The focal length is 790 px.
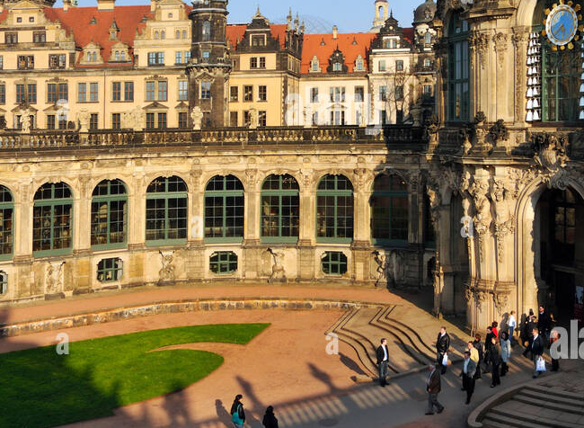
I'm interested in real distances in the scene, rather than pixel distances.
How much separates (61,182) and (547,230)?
1130 inches

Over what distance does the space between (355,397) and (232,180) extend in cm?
2427

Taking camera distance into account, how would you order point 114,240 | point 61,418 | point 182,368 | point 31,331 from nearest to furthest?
point 61,418 < point 182,368 < point 31,331 < point 114,240

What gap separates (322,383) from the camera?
33363mm

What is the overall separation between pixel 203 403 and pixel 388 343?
1035cm

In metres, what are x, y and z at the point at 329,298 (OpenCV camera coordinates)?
(2.25, 4.96, 47.56)

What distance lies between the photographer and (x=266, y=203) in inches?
2075

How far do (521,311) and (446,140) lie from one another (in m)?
9.73

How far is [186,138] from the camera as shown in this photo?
51.8 meters

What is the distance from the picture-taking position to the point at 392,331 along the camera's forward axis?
40.0 m

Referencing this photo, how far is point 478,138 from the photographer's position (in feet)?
117

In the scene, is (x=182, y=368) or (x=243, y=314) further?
(x=243, y=314)

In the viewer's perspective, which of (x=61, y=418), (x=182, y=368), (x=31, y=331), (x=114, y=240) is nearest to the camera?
(x=61, y=418)

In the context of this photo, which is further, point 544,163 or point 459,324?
point 459,324

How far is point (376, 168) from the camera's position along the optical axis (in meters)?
50.7

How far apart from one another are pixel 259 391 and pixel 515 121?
16.1 meters

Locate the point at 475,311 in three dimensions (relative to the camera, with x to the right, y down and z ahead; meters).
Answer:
(8.48, 4.47, 36.49)

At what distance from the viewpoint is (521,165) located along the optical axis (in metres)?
34.4

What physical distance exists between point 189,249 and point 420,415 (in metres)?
26.6

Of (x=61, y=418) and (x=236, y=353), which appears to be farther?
(x=236, y=353)

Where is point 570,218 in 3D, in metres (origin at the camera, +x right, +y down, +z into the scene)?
(13.89, 0.21, 38.83)

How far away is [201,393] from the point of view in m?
32.8

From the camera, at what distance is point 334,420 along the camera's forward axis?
29033 millimetres
